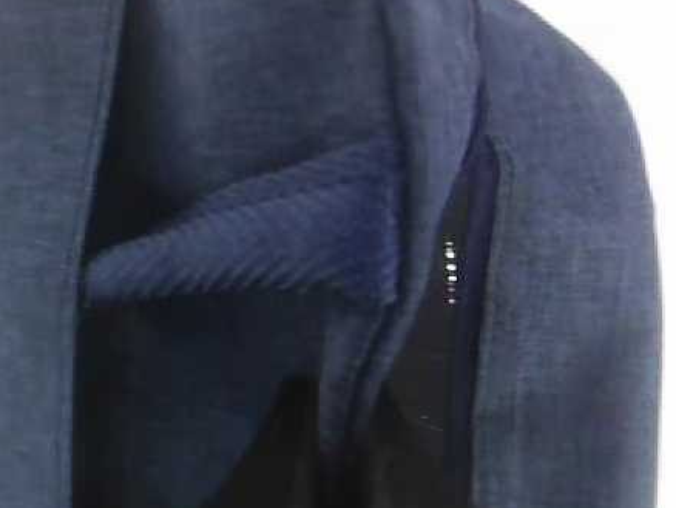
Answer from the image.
depth order the spot at pixel (x=664, y=8) vs the spot at pixel (x=352, y=411) - farther: spot at pixel (x=664, y=8)
sensor-to-spot at pixel (x=175, y=362) distance (cm): 11.9
est. distance the spot at pixel (x=281, y=443) to the spot at pixel (x=664, y=8) (cm): 48.0
depth of the spot at pixel (x=281, y=443) (cm): 9.5
the spot at pixel (x=280, y=419) camera range (cm): 10.1
camera depth of the spot at pixel (x=670, y=499) (cm): 51.2
the spot at pixel (x=434, y=502) depth (from camera) (cm): 8.3
point-to-point distance the spot at pixel (x=280, y=419)–the spot at pixel (x=175, y=362) (cm): 2.5
